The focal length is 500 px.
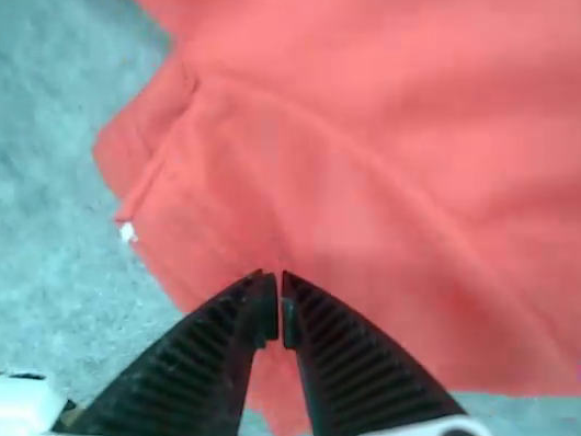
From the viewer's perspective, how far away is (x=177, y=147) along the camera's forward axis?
0.442 feet

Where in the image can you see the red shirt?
(401, 148)

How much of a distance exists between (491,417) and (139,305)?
0.126 meters

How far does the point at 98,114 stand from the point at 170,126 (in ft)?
0.062

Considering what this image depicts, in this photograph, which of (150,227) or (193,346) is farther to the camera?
(150,227)

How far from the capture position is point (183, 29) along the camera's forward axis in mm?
123

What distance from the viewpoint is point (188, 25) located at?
0.123 metres

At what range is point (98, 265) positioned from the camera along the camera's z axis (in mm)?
153

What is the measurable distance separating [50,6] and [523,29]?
0.113 metres

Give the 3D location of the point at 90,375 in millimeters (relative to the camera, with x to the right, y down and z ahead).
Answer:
(-67, 53, 171)

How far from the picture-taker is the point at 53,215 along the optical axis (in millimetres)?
146

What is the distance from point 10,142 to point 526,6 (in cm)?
13.6

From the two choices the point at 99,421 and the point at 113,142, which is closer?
the point at 99,421

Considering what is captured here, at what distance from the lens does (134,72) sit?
0.127 m

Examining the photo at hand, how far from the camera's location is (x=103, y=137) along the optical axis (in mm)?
136

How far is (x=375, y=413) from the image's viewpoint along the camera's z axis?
85 millimetres

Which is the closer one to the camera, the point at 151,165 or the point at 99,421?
the point at 99,421

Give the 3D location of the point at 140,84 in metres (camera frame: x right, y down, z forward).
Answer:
(-0.038, -0.034, 0.129)
